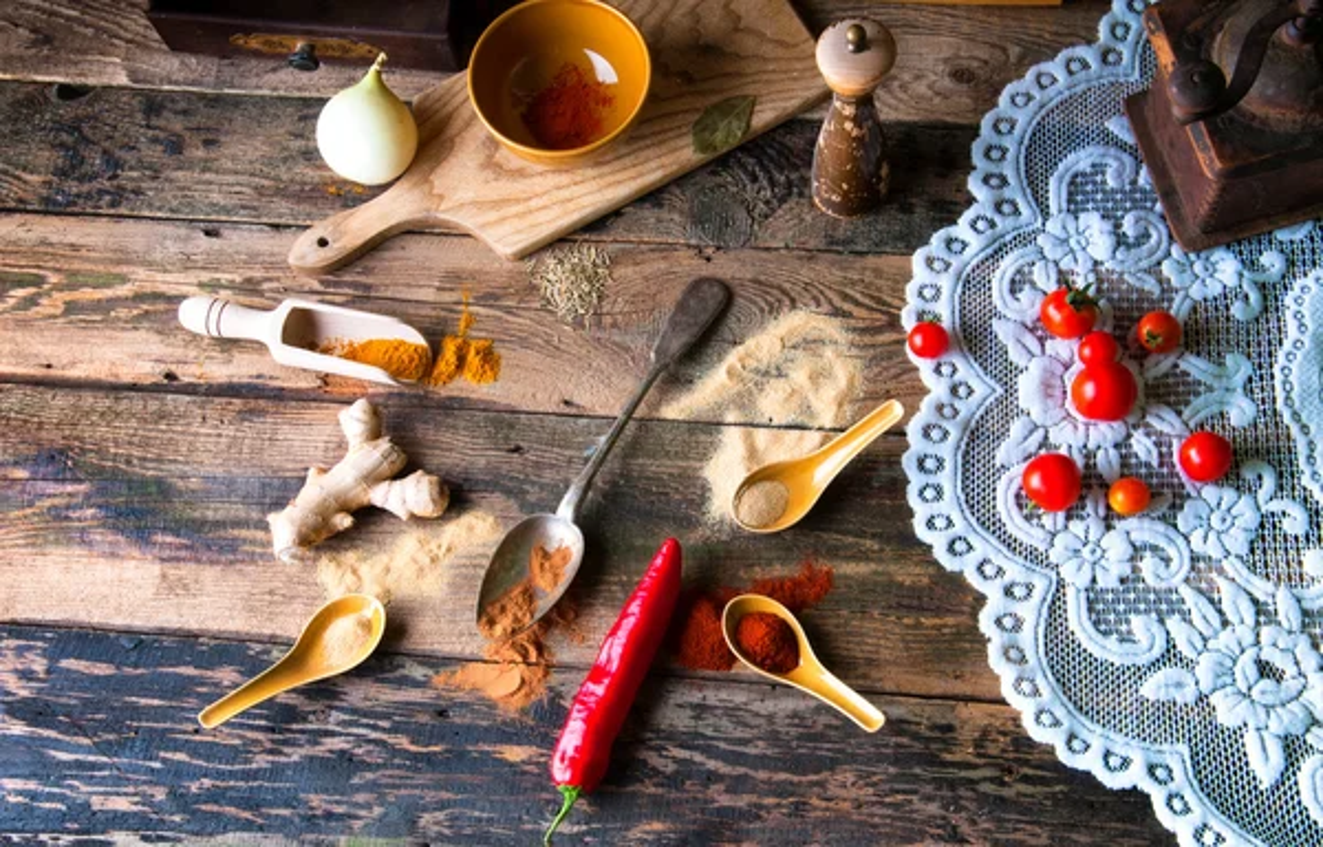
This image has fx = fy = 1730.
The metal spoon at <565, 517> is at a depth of 34.8 inches.
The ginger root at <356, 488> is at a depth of 34.8 inches.
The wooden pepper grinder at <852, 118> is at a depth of 34.5 inches.
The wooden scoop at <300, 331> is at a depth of 35.8 inches.
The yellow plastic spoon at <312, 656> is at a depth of 34.4 inches.
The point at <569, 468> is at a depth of 35.6 inches.
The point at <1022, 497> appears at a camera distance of 34.4 inches.
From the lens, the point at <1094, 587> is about 33.9 inches away.
